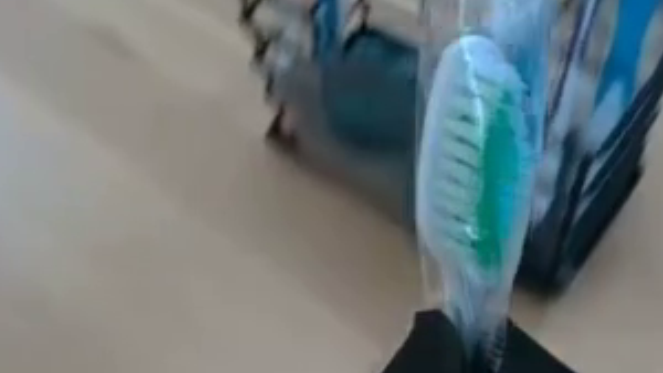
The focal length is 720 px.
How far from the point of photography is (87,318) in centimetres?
30.9

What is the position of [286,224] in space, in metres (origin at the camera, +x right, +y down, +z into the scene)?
(-0.019, 0.017, 0.322)

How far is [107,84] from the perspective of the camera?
38.4cm

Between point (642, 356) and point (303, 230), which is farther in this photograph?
point (303, 230)

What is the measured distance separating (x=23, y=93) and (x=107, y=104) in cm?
4.8

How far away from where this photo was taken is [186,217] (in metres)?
0.332

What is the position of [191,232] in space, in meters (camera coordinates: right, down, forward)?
(-0.062, 0.021, 0.327)

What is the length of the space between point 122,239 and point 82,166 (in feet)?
0.162

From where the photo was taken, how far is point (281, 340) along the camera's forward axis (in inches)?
11.46

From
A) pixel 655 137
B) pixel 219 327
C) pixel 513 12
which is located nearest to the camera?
pixel 513 12

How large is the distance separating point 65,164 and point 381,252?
0.529ft

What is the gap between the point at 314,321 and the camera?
29.4 centimetres

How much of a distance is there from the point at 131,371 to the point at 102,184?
9.7cm

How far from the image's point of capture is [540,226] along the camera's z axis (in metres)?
0.254

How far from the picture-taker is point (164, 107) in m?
0.370

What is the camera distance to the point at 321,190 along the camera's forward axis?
33.0cm

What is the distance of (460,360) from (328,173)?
0.252 metres

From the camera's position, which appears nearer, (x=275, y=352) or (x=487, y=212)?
(x=487, y=212)

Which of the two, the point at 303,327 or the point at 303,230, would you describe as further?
the point at 303,230

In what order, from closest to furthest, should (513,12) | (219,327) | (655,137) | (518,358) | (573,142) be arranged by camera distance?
(518,358)
(513,12)
(573,142)
(219,327)
(655,137)

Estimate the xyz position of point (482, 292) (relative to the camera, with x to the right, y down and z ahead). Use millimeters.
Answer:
(21, 15, 99)

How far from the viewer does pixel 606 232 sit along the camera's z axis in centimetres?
29.6

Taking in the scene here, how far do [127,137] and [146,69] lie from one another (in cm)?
4.5
